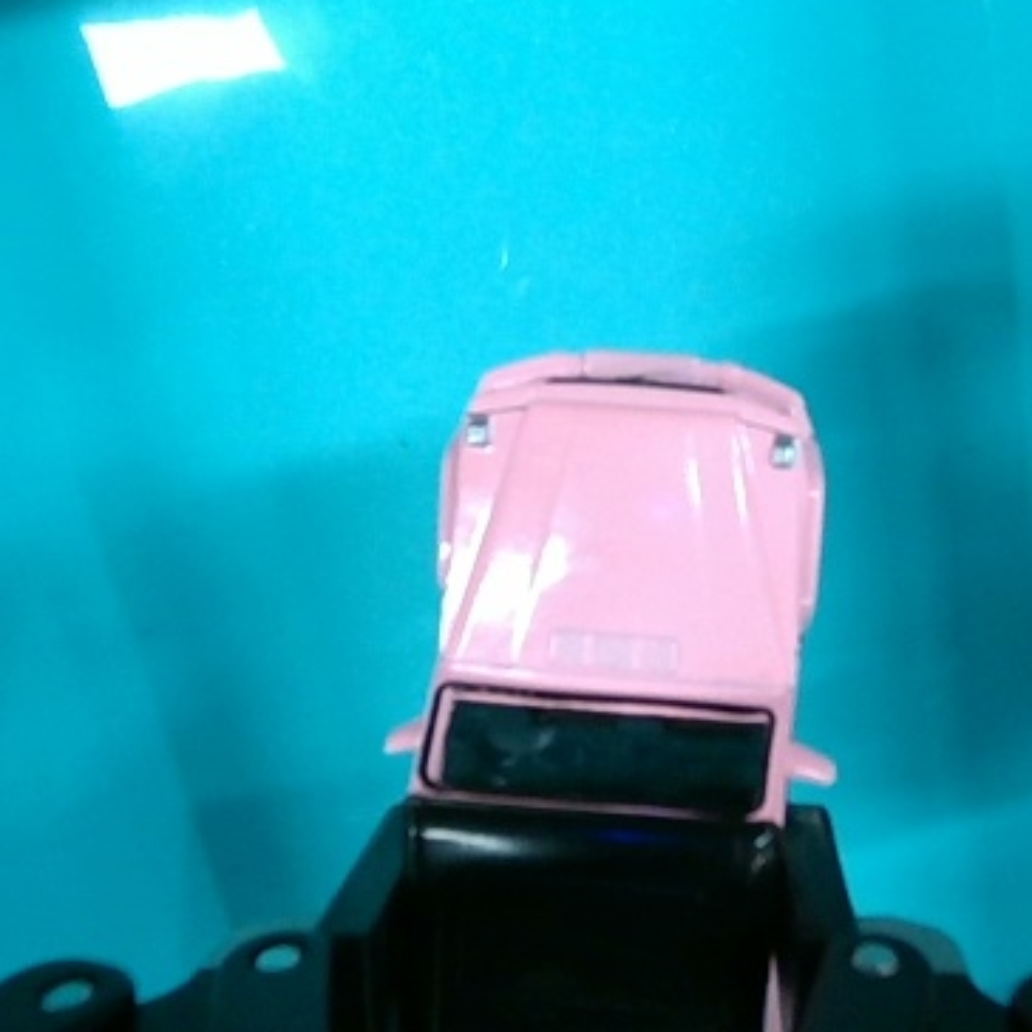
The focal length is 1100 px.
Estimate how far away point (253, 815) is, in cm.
27.1
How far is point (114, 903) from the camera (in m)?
0.240
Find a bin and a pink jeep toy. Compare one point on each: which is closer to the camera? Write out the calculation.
Bin: at (228, 114), depth ≈ 22.9 cm
Pink jeep toy: at (630, 511), depth ≈ 13.7 cm
Comparison: 13.7 < 22.9
Closer to the camera: pink jeep toy
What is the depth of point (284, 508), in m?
0.252
